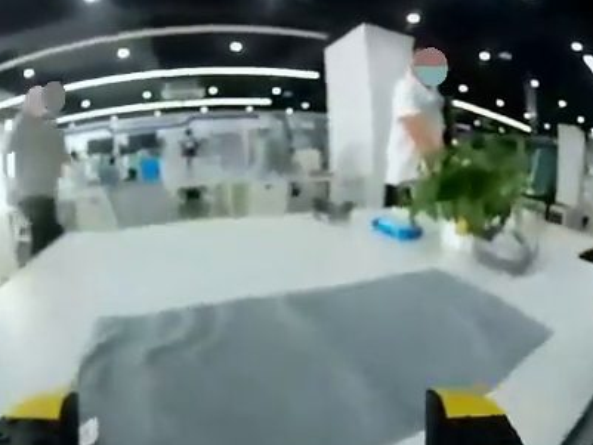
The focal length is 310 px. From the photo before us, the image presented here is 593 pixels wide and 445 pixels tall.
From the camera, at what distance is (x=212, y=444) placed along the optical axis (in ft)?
0.36

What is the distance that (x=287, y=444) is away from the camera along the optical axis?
112 millimetres

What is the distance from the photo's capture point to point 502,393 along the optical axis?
0.13m

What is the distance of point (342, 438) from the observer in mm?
116

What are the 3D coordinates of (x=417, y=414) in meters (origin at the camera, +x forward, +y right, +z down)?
(0.123, 0.062, 0.089)

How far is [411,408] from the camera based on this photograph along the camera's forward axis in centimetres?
12.4

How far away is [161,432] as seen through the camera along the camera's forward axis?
108 millimetres

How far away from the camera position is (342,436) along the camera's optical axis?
11.6cm

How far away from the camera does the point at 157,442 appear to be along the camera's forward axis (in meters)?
0.10

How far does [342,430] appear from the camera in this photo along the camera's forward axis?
11.7 centimetres
